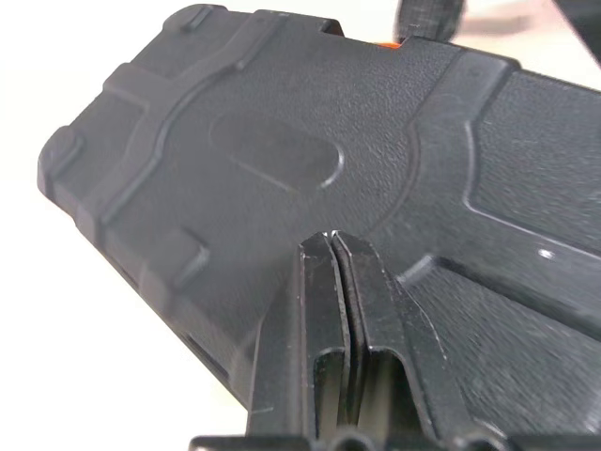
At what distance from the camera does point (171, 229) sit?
0.450ft

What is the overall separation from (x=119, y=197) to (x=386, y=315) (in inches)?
5.04

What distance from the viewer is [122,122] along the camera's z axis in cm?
17.7

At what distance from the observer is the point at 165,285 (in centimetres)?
12.5

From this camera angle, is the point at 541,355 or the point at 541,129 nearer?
the point at 541,355

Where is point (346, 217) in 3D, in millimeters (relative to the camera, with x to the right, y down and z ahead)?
(13, -3, 117)

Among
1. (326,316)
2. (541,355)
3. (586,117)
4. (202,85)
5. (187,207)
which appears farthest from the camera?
(202,85)

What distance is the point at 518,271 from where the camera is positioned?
0.313 feet

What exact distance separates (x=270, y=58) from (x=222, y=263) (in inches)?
3.95

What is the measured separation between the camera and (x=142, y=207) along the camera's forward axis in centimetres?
14.7

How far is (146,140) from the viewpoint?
166 mm

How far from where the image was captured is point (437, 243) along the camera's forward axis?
0.339 ft

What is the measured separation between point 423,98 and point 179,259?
4.02 inches

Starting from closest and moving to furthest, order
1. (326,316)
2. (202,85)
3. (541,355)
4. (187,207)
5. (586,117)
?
(326,316)
(541,355)
(586,117)
(187,207)
(202,85)

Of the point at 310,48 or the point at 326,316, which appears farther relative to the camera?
the point at 310,48

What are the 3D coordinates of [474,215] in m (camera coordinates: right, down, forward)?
(0.048, -0.003, 0.105)

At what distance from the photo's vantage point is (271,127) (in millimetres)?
148

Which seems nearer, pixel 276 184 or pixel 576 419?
pixel 576 419

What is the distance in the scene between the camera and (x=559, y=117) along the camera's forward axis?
11.3cm

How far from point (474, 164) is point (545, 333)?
5.2cm

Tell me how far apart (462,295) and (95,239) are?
5.60 inches

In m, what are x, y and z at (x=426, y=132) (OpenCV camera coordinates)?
(0.041, -0.032, 0.124)

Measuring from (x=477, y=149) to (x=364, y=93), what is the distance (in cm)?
4.8
